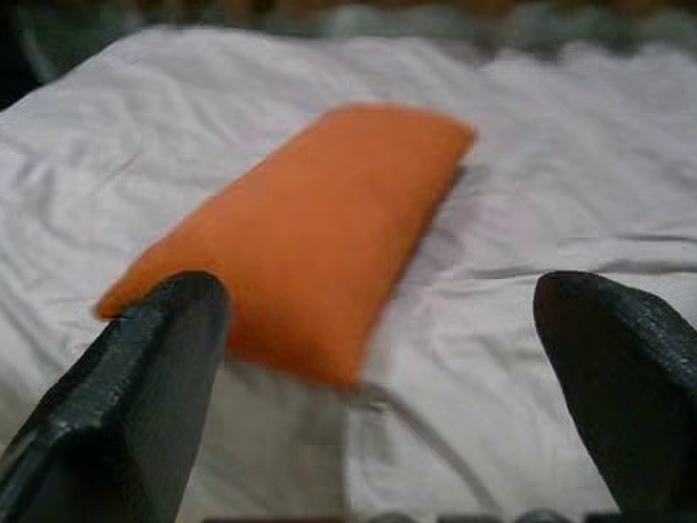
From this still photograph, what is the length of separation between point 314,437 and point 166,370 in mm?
402

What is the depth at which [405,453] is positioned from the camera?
1.304 ft

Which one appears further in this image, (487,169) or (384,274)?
(487,169)

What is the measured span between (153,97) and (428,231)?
0.628 metres

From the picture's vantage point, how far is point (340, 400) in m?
0.443

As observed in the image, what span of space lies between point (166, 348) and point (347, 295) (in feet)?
1.120

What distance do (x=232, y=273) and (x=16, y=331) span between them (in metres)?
0.281

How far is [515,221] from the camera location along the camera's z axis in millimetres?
642

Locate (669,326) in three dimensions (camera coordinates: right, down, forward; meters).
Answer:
(0.044, 0.009, 0.072)

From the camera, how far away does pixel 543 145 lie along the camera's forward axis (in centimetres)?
81.1

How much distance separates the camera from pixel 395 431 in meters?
0.404

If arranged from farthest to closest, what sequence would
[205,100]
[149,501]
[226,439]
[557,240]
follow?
[205,100] > [557,240] > [226,439] > [149,501]

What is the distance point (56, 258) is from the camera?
23.99 inches

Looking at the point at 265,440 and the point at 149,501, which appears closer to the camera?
the point at 149,501

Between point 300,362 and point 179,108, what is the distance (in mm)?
700

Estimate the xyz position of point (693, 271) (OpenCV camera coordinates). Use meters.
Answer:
(0.329, 0.010, 0.499)

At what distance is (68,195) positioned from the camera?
0.712 metres

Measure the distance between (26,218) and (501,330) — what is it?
59.3 centimetres

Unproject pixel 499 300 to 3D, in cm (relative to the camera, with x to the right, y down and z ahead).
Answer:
(13.6, 3.5, 47.6)

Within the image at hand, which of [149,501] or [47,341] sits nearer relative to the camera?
[149,501]

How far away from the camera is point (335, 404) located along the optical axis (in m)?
0.446

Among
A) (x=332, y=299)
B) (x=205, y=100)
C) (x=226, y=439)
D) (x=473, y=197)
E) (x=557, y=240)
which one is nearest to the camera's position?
(x=332, y=299)

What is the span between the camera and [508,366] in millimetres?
429
